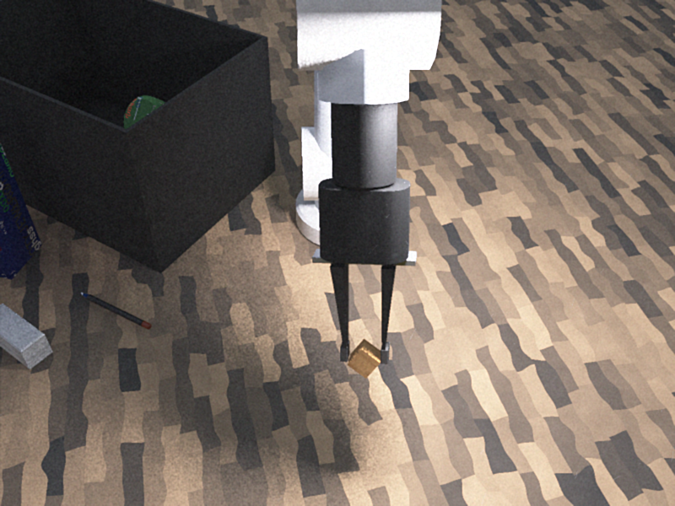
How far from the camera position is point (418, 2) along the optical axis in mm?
475

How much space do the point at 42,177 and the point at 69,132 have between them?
0.137 meters

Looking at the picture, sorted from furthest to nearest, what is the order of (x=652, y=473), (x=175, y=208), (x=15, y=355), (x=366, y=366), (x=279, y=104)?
(x=279, y=104)
(x=175, y=208)
(x=15, y=355)
(x=652, y=473)
(x=366, y=366)

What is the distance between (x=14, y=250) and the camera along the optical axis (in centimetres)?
85.0

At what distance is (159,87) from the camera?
41.24 inches

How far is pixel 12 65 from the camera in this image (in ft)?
3.248

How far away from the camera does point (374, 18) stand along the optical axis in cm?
47.8

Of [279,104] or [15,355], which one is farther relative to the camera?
[279,104]

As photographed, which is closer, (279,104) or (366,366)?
(366,366)

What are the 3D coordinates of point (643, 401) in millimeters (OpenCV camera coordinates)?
(342, 166, 745)

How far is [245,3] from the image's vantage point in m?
1.441

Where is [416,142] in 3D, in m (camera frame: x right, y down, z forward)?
(0.129, -0.182, 1.089)

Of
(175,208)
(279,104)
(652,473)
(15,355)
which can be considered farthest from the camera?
(279,104)

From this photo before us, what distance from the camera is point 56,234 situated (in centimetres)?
91.9

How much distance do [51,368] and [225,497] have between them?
0.867 feet

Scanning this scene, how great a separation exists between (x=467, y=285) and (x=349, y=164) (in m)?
0.383

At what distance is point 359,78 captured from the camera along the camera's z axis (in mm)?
501

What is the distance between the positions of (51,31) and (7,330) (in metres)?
0.513

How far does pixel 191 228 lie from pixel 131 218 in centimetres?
9.2

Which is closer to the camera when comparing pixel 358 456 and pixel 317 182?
pixel 358 456

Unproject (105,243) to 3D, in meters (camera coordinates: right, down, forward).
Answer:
(-0.314, -0.013, 0.901)

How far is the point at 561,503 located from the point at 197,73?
2.434 ft

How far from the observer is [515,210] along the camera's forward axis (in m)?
0.972
